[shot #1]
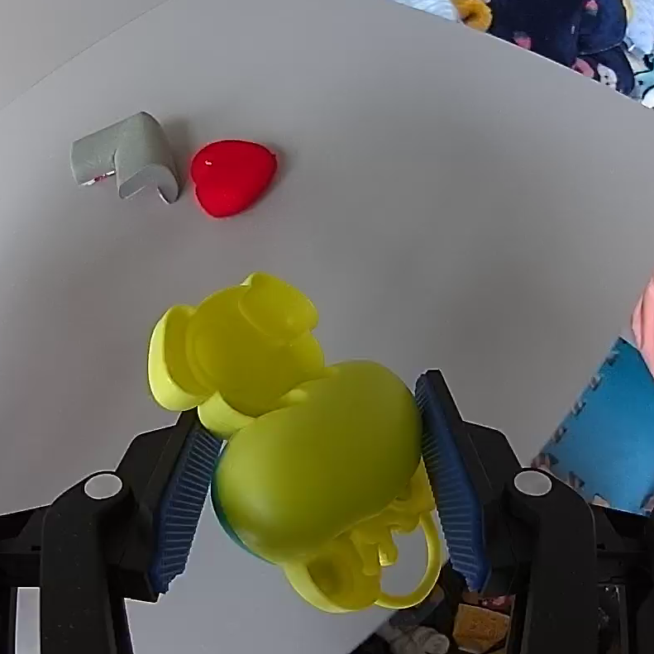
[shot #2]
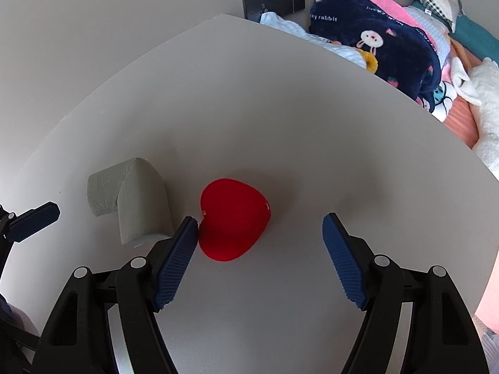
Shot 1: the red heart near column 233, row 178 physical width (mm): 45
